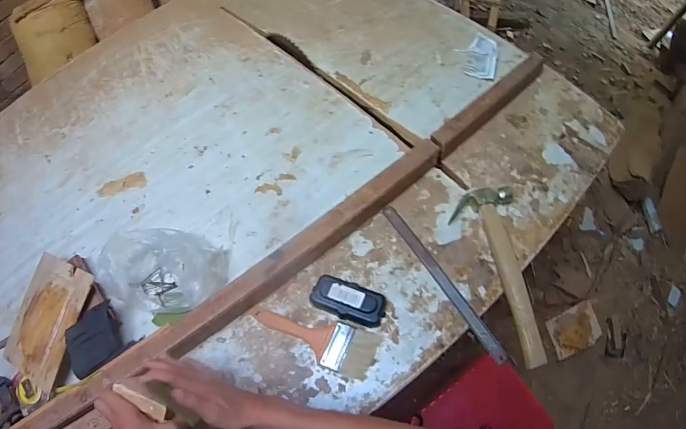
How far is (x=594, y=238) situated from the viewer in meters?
1.521

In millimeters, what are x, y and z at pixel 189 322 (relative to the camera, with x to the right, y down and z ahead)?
(-220, 159, 543)

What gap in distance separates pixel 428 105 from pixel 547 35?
2.300 metres

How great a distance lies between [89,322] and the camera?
0.527 metres

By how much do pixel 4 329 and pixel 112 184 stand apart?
1.281 feet

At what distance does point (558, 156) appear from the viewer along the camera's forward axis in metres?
0.722

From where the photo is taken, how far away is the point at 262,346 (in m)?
0.567

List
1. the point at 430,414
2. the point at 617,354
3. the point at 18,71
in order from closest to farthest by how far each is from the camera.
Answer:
the point at 430,414 < the point at 617,354 < the point at 18,71

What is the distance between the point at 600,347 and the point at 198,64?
1716 millimetres

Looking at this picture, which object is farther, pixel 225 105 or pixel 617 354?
pixel 617 354

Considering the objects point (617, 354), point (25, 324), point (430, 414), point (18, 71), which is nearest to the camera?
point (25, 324)

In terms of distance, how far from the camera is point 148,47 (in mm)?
976

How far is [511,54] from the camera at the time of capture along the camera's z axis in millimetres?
874

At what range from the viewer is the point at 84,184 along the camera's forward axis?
731 millimetres

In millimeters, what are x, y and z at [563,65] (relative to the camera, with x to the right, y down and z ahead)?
(1435, -913, 2160)

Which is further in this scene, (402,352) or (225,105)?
(225,105)

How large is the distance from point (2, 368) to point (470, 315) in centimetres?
84.8

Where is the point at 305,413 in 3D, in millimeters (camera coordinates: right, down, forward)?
(-36, 226, 418)

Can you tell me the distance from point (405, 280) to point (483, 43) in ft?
1.979

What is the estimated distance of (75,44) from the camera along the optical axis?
1.482 meters

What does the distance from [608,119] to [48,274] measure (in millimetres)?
1216

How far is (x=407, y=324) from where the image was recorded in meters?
0.579
